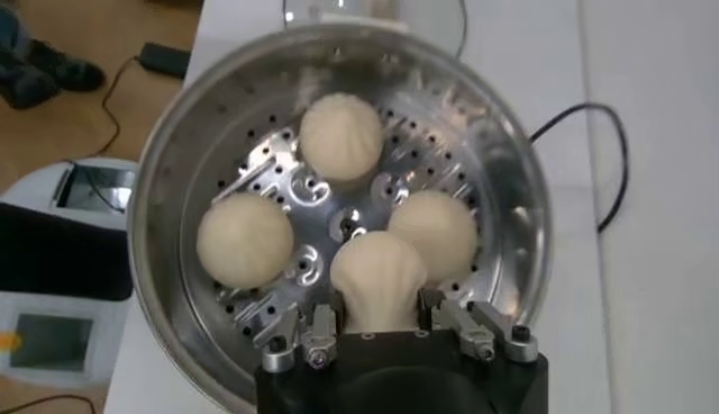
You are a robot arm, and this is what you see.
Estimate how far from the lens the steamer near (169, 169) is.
Roughly 27.8 centimeters.
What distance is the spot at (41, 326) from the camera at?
Maybe 85.4 centimeters.
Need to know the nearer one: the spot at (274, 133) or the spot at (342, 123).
The spot at (342, 123), by the look of it.
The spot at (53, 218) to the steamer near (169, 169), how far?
Straight line: 70.6 centimeters.
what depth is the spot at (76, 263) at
Depth: 80.0 centimeters.
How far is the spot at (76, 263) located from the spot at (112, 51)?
Looks like 98.3 centimeters.
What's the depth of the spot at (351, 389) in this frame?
Roughly 13.2 centimeters from the viewpoint.
